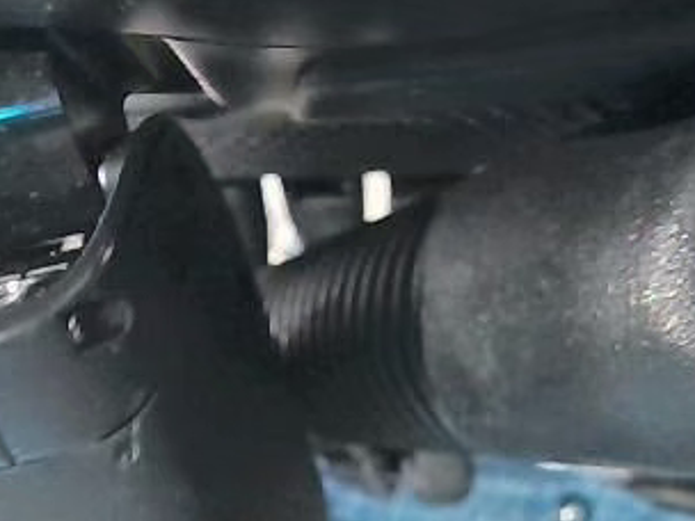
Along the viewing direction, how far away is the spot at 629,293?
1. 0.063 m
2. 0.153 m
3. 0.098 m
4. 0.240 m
1.
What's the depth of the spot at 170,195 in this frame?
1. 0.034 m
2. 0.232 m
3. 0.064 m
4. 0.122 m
3.
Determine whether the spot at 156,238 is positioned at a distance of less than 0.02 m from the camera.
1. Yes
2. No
2.
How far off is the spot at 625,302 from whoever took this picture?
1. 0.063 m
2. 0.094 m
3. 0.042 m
1.
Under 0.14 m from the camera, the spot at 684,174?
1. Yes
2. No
1.
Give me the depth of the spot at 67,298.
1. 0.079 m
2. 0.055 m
2.
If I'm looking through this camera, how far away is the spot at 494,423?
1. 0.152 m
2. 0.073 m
2.
